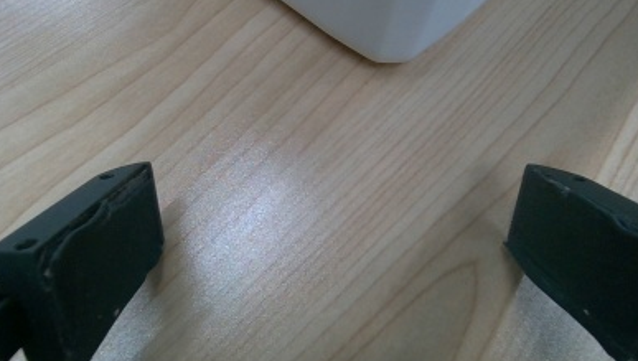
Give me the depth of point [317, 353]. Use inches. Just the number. 4
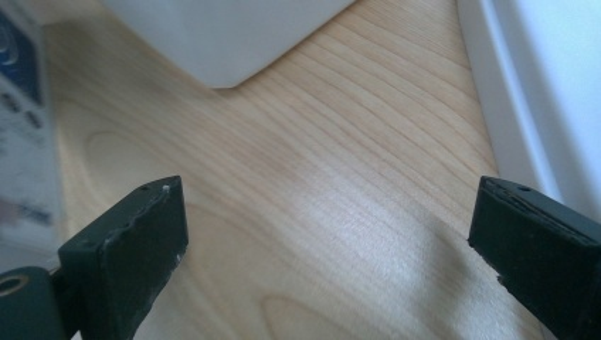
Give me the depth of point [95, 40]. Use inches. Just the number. 6
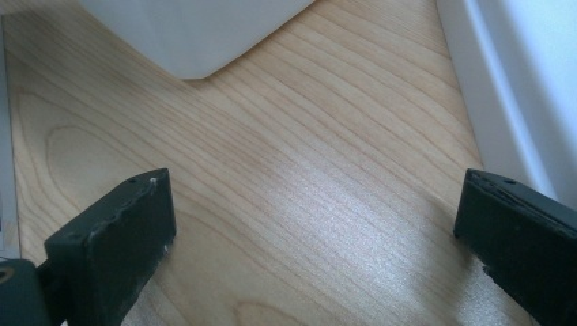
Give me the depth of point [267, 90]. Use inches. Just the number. 5
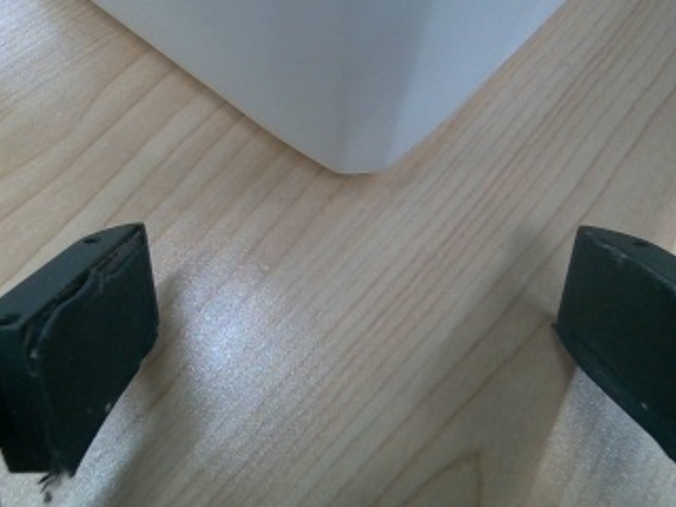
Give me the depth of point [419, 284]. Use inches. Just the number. 4
